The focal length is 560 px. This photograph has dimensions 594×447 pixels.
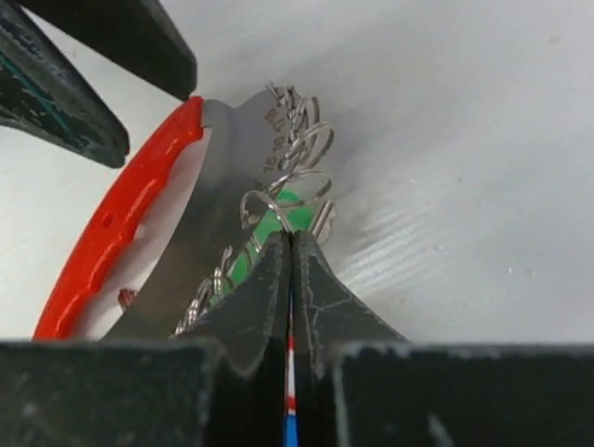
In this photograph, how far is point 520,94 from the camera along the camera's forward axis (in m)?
0.193

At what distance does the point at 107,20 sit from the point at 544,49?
5.90 inches

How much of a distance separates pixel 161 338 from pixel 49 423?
178 mm

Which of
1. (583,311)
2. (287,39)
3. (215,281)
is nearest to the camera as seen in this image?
(583,311)

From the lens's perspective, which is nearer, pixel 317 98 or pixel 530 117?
pixel 530 117

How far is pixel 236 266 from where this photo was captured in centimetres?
19.8

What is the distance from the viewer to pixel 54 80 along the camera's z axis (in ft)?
0.367

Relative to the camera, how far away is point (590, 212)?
0.177 metres

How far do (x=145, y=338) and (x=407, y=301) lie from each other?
9.5 cm

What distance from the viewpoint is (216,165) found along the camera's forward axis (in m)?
0.216

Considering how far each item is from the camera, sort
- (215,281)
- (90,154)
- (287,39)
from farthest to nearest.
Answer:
(287,39)
(215,281)
(90,154)

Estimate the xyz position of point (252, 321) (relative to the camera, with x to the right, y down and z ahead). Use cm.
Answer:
(-0.7, 1.5, 8.8)

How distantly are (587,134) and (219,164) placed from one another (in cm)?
13.2

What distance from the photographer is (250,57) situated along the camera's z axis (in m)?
0.228

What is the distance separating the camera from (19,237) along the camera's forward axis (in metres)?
0.239

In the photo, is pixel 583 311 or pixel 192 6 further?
pixel 192 6

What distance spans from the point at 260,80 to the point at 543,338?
14.0cm

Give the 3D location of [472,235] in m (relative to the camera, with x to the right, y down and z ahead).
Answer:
(0.059, 0.004, 0.186)

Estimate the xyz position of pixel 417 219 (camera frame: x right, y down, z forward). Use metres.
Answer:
(0.042, -0.002, 0.193)

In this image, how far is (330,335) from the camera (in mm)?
81

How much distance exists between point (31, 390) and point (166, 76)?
0.118 metres

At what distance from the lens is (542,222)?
181 mm

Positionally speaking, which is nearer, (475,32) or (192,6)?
(475,32)
